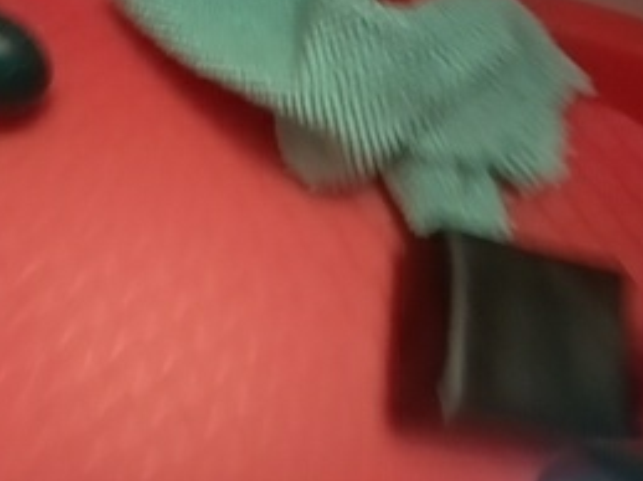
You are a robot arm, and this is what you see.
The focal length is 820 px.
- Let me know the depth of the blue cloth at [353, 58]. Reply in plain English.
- Seen from the camera, the blue cloth at [353, 58] lies at a depth of 204 mm.
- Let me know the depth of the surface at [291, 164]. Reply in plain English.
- Seen from the camera, the surface at [291, 164] lies at a depth of 213 mm.
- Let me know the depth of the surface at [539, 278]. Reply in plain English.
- Seen from the camera, the surface at [539, 278] lies at a depth of 190 mm.
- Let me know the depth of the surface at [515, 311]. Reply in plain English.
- Seen from the camera, the surface at [515, 311] lies at a depth of 186 mm.
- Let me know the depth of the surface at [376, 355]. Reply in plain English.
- Seen from the camera, the surface at [376, 355] lies at a depth of 207 mm.
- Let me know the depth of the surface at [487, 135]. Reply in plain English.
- Seen from the camera, the surface at [487, 135] lies at a depth of 219 mm.
